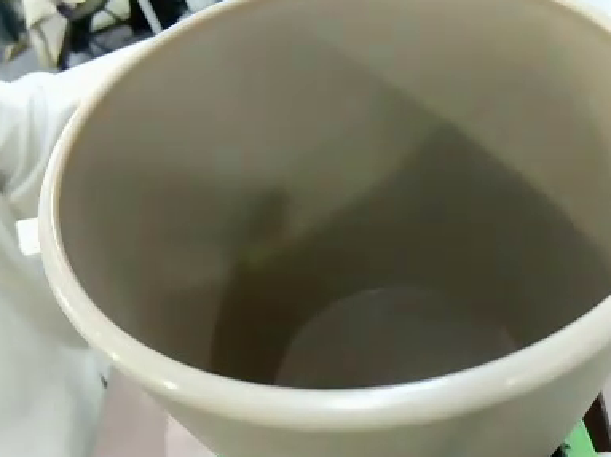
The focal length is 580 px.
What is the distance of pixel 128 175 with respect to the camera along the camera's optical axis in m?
0.102

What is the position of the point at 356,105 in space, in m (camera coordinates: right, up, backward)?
(0.011, 0.027, -0.127)

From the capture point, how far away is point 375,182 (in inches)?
5.53

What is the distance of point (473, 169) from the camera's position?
0.130 metres

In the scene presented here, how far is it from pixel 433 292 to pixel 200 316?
0.069 m

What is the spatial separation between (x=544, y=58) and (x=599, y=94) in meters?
0.014

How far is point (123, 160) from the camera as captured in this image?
0.329 feet

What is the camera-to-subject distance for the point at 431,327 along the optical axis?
15.7cm

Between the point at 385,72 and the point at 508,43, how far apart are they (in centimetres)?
2.8

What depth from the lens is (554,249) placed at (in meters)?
0.121

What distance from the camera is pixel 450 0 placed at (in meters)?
0.108

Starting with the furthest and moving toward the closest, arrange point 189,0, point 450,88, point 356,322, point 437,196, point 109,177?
point 189,0 → point 356,322 → point 437,196 → point 450,88 → point 109,177

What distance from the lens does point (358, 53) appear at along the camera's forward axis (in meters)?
0.120

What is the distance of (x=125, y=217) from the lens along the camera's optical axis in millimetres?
101

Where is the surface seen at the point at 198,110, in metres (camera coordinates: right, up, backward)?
(-0.022, 0.023, -0.114)

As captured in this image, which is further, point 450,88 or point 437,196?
point 437,196

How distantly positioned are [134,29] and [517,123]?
3920 millimetres

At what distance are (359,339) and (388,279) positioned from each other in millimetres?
19

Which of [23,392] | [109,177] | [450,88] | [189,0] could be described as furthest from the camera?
[189,0]

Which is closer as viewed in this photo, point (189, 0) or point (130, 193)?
point (130, 193)

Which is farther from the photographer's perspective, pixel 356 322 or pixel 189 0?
pixel 189 0

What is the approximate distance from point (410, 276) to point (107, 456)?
1.428 ft

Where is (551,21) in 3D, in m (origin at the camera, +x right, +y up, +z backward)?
(0.044, 0.038, -0.095)
